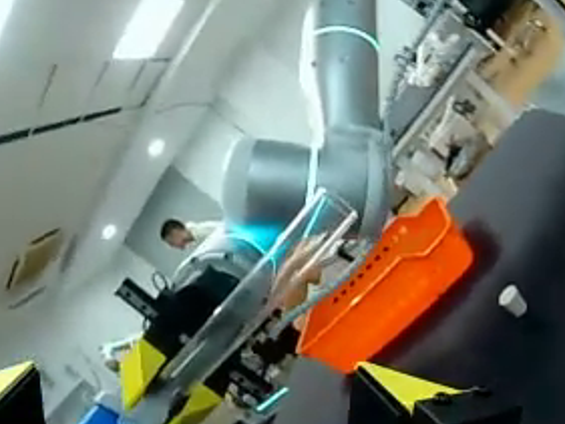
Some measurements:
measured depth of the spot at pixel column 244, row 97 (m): 5.4
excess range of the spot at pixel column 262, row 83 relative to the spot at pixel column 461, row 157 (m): 3.0
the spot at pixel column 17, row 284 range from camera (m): 3.9
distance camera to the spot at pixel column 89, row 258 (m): 5.3
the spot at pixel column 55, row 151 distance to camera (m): 3.1
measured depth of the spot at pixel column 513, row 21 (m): 4.0
